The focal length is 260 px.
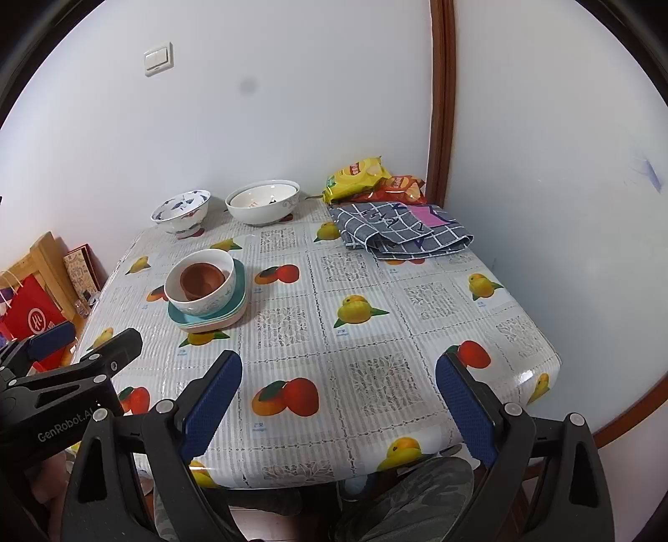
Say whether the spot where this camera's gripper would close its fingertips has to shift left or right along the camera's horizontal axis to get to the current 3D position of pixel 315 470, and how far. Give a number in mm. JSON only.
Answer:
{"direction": "left", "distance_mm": 27}

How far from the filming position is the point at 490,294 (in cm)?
41.3

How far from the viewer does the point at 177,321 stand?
33.2 centimetres

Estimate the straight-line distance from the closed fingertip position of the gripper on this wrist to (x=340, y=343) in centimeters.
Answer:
22.4

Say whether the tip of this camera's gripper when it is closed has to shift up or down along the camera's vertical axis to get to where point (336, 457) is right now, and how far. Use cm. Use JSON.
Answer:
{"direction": "down", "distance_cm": 15.3}

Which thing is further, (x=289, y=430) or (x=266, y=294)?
(x=266, y=294)

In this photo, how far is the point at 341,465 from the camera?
0.230m

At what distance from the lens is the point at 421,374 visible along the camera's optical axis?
0.310 m

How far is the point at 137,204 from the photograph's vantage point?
0.607 meters

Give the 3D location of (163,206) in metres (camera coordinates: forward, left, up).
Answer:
(0.589, 0.505, 0.224)

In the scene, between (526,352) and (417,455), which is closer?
(417,455)

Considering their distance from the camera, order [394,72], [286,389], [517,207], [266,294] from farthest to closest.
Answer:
1. [394,72]
2. [517,207]
3. [266,294]
4. [286,389]

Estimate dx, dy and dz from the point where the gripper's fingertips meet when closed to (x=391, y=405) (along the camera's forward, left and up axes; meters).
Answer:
(0.151, -0.062, -0.110)

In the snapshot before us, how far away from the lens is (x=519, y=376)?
0.287 m

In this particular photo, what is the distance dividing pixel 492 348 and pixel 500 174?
44.3 cm

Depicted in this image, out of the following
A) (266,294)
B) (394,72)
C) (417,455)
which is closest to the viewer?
(417,455)

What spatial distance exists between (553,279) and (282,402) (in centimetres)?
56.3

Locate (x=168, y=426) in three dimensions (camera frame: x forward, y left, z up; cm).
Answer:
(6.0, 5.6, -4.6)

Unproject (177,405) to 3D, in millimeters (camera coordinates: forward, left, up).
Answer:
(70, 57, -42)

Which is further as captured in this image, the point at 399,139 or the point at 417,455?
the point at 399,139

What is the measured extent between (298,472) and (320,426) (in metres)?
0.062

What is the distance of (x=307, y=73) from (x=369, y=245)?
0.517 m

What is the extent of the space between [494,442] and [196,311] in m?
0.374

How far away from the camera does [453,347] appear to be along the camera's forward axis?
1.109 feet

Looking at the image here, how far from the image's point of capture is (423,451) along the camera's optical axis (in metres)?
0.243

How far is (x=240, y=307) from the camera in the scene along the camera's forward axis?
36.4 cm

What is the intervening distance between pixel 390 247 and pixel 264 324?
269 millimetres
